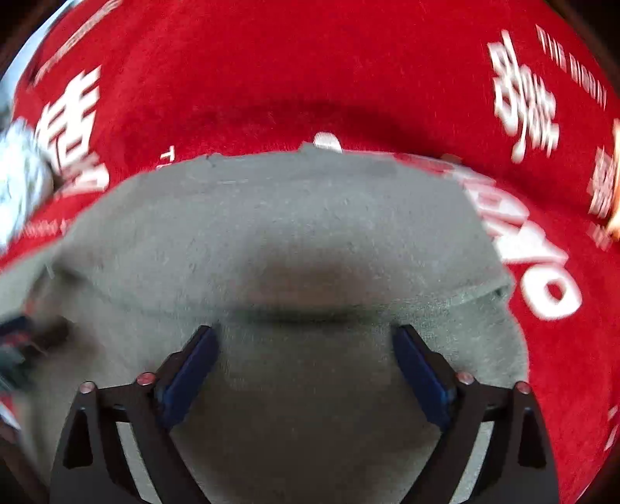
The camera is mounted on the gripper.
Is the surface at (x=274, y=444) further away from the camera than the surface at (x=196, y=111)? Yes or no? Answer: No
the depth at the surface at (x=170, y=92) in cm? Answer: 22.2 cm
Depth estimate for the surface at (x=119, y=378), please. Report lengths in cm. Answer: 8.9 cm
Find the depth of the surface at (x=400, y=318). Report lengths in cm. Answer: 11.1 cm
